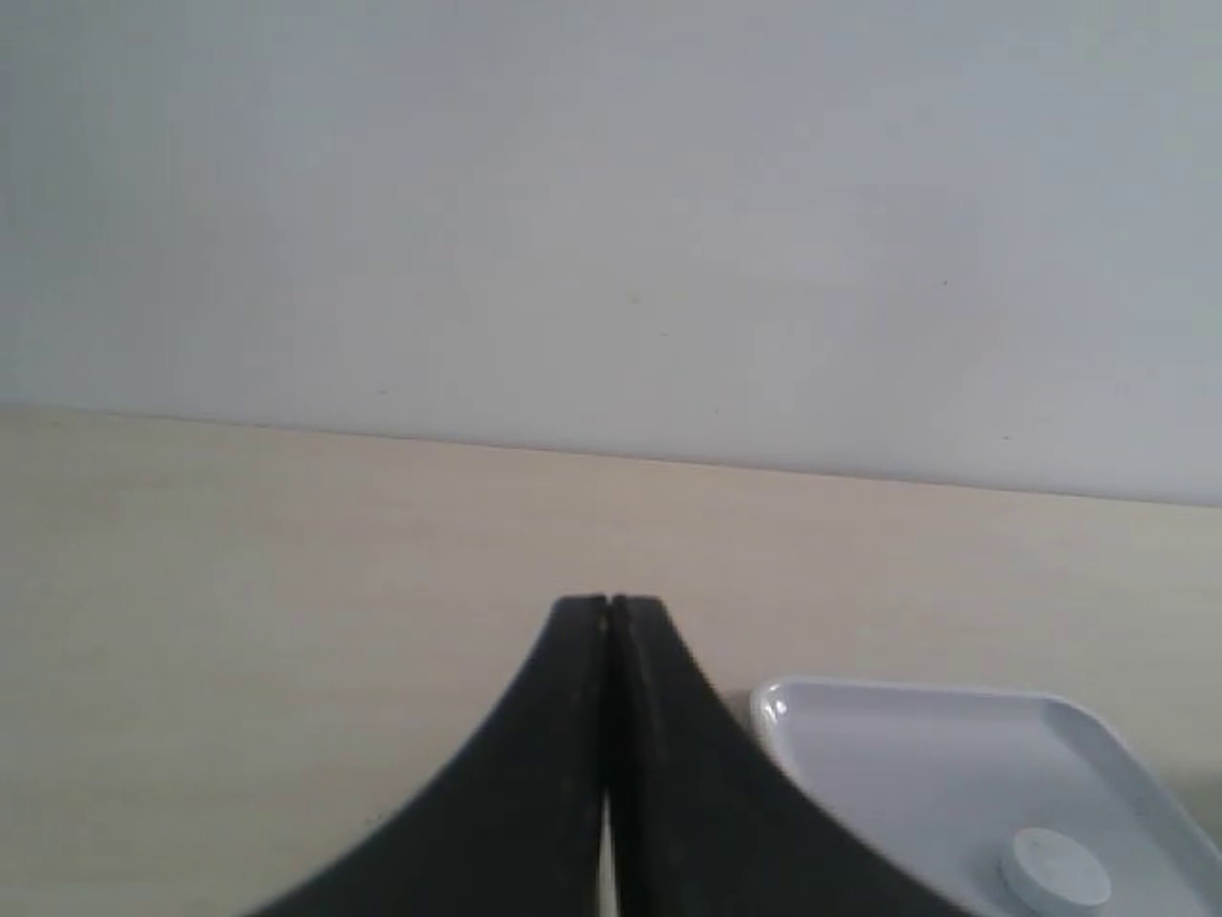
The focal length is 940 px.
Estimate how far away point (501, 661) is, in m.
0.47
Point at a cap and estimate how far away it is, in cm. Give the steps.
Location: (1054, 870)
Opposite edges: (1001, 872), (1108, 872)
Size in the image = 1108 - 1001 = 107 px
Real size: about 4.3 cm
Depth = focal length * real size / size in the image = 940 * 4.3 / 107 = 37.8 cm
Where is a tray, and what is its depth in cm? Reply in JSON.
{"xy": [898, 694], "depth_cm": 48.5}
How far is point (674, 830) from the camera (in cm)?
6.9
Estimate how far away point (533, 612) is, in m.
0.52
